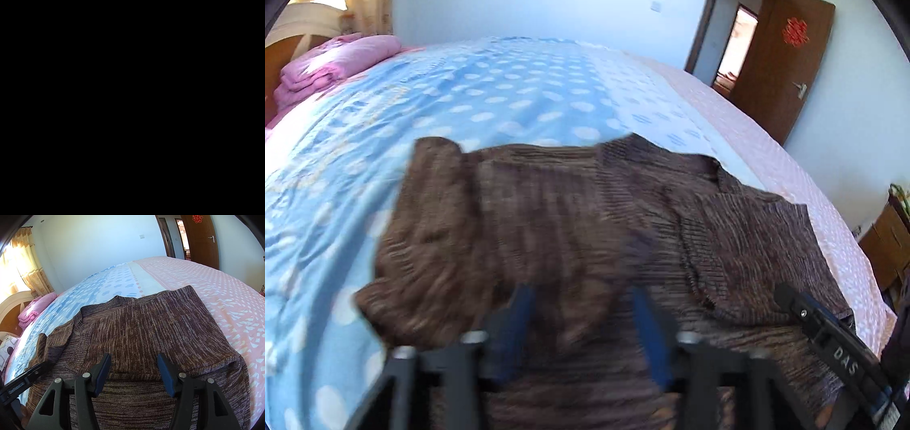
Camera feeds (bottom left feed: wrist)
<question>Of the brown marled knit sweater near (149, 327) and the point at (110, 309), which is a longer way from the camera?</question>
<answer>I think the point at (110, 309).</answer>
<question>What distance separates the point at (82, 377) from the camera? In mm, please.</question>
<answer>I'd estimate 68 millimetres.</answer>
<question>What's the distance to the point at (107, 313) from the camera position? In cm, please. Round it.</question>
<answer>About 23 centimetres from the camera.</answer>
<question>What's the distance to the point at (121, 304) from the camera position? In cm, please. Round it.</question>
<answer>The point at (121, 304) sits about 23 centimetres away.</answer>
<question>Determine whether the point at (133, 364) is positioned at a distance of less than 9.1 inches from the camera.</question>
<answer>yes</answer>
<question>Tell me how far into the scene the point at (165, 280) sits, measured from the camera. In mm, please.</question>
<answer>It's roughly 301 millimetres from the lens.</answer>
